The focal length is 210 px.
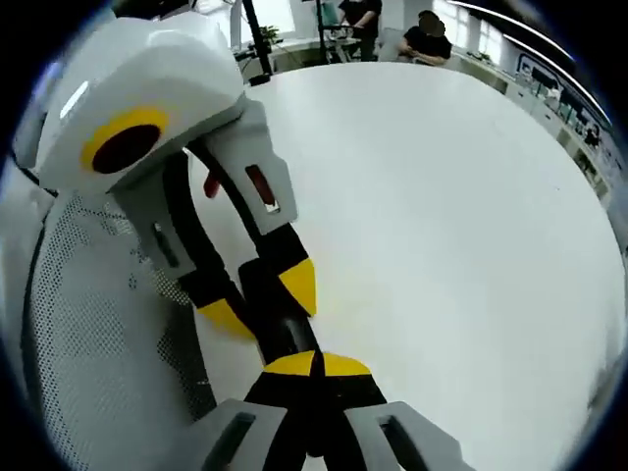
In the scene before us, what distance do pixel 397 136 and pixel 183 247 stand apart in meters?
0.276

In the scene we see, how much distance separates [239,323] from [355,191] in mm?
156

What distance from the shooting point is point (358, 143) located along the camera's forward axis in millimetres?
232

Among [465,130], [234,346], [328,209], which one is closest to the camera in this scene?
[234,346]

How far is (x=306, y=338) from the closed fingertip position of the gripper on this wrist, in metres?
0.019

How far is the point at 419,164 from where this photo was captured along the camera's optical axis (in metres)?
0.206

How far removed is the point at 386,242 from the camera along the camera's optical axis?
167 millimetres

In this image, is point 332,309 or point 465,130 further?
point 465,130

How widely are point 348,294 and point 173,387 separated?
0.610ft

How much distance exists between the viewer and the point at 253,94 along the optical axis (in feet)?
1.266

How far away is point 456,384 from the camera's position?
0.348 ft

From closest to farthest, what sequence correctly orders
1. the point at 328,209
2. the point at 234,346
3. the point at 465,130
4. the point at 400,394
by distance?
the point at 400,394
the point at 234,346
the point at 328,209
the point at 465,130

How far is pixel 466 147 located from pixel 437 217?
6.63 inches

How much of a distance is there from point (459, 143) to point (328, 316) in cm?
30.1

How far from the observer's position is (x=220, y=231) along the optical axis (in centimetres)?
19.5

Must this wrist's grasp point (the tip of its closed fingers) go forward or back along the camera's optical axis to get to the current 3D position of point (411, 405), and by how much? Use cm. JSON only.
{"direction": "back", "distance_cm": 2.1}

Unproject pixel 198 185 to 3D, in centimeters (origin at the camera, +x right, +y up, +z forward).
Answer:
(-15.6, 8.7, 23.7)

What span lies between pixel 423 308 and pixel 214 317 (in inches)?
5.83

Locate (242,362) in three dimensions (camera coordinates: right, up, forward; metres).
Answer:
(-0.056, -0.086, 0.136)

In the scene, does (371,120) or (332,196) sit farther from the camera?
(371,120)

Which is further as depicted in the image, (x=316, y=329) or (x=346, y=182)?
(x=346, y=182)

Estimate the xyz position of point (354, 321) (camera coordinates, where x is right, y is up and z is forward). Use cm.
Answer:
(2.9, -5.1, 14.3)

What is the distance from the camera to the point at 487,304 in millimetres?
128

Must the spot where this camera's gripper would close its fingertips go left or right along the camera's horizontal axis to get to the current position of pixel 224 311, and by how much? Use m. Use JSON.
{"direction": "left", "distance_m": 0.067}

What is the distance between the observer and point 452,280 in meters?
0.144

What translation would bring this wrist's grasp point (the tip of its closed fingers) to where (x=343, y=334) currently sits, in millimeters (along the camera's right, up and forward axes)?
(9, -4, 12)

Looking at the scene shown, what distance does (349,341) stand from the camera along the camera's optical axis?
0.448ft
